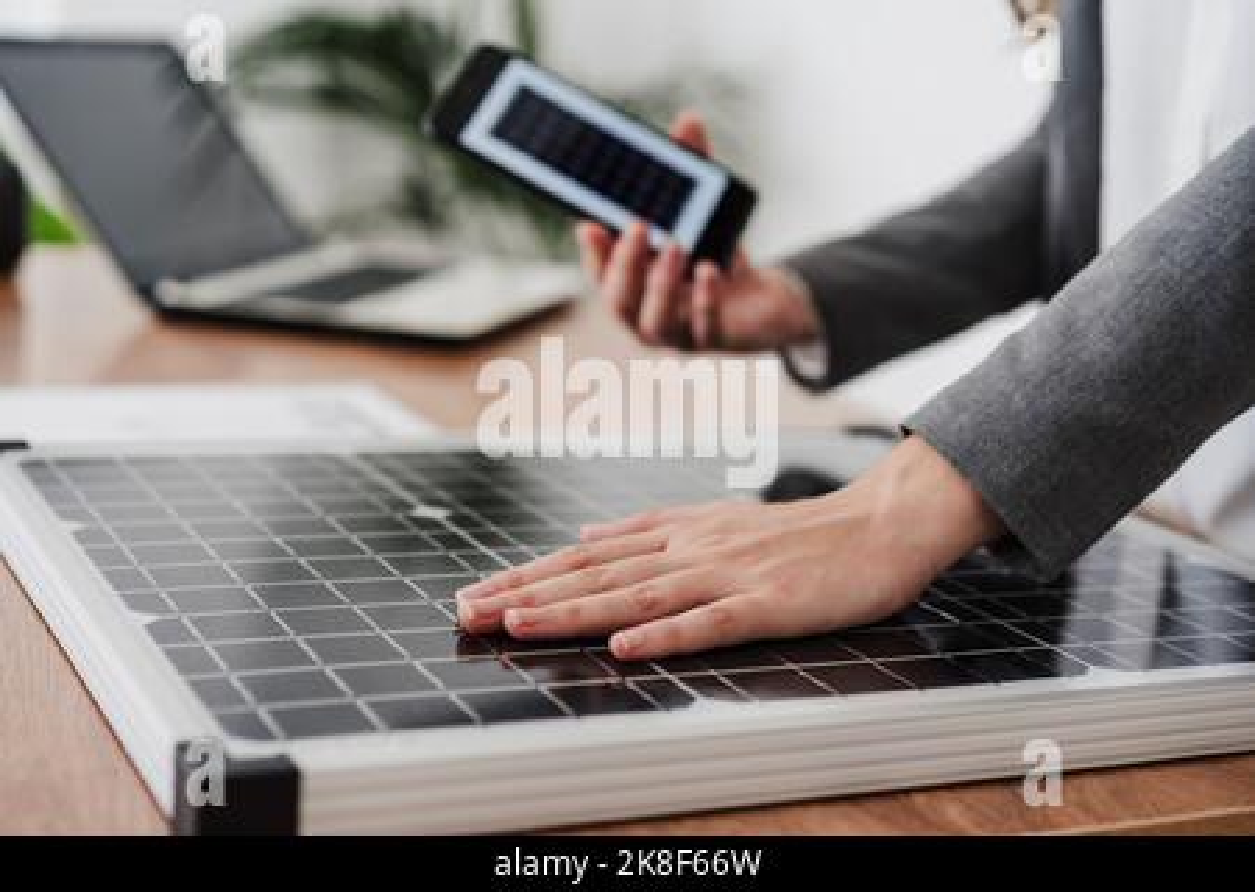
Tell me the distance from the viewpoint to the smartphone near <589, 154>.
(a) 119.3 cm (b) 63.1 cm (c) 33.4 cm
(a) 119.3 cm
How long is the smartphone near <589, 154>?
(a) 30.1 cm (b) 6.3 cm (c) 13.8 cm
(c) 13.8 cm
